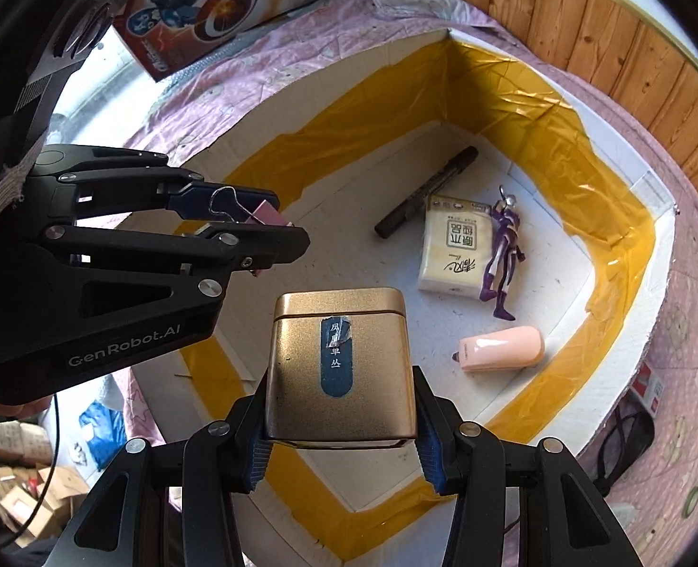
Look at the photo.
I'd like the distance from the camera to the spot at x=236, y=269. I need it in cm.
9.8 cm
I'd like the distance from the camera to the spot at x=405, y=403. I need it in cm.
7.8 cm
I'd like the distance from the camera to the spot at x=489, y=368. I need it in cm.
17.2 cm
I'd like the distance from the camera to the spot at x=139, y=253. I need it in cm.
6.9 cm
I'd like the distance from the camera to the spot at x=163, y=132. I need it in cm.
34.3 cm
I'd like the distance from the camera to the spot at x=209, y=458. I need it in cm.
5.8 cm
